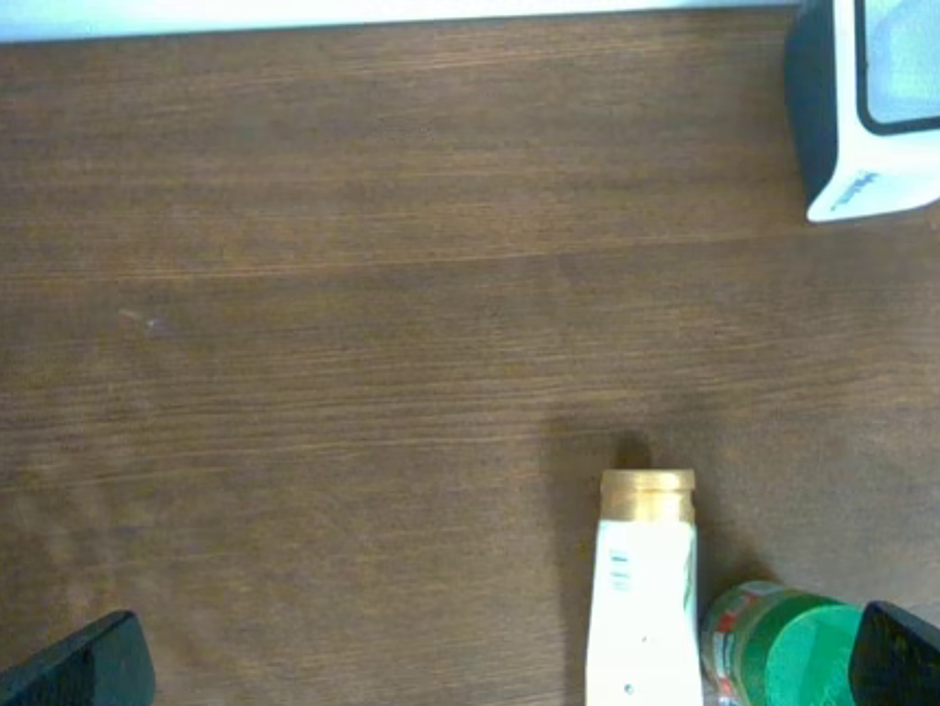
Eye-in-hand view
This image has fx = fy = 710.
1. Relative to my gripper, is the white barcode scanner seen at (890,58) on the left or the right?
right
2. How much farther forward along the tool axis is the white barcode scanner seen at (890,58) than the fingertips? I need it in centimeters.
32.6
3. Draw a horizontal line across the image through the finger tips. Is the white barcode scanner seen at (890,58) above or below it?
above
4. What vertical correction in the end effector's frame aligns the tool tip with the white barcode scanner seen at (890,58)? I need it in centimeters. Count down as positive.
-6.9
